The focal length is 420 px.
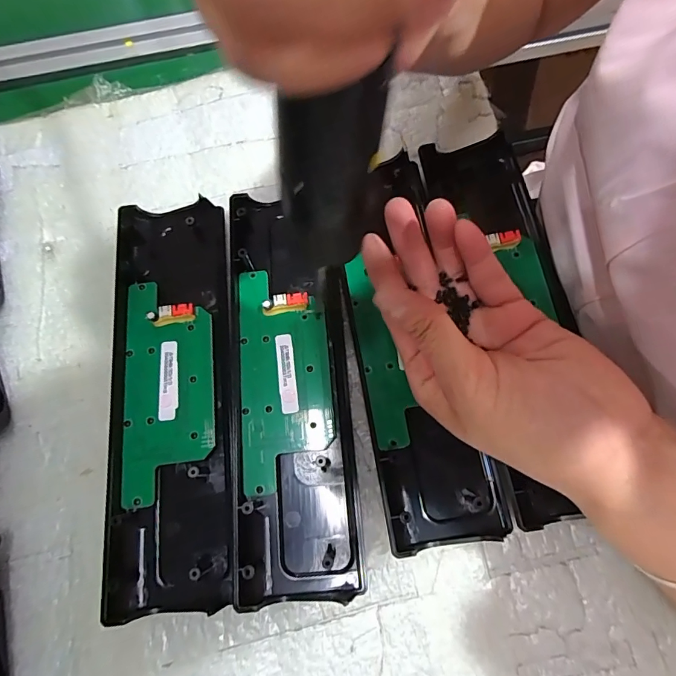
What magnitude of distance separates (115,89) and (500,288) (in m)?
0.351

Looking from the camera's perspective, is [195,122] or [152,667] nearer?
[152,667]

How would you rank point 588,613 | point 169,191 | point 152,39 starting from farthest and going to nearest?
point 152,39 > point 169,191 > point 588,613

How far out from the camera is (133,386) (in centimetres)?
25.9

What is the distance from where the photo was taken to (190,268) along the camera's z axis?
0.290 m

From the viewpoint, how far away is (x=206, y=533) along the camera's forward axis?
9.51 inches

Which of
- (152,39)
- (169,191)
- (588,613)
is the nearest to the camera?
(588,613)

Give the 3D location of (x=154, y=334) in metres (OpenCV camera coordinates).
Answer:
(-0.116, -0.002, 0.267)

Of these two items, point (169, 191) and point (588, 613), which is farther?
point (169, 191)

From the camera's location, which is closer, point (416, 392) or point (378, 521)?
point (416, 392)

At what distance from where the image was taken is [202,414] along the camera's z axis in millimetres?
252

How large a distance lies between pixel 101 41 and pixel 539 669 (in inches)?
21.71

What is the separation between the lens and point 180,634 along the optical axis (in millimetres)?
228

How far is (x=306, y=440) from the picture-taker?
24.6cm

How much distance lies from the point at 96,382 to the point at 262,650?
18.5 cm

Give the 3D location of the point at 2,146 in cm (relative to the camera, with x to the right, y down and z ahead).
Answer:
(-26.2, -14.9, 32.7)

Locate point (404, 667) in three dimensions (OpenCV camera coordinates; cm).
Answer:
(3.5, 17.3, 22.1)

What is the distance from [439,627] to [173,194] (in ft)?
1.071

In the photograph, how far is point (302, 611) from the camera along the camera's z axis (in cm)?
22.9

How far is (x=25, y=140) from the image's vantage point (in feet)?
1.079

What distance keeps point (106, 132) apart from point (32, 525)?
11.12 inches

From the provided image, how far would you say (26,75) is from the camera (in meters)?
0.359

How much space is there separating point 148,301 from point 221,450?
0.109 meters
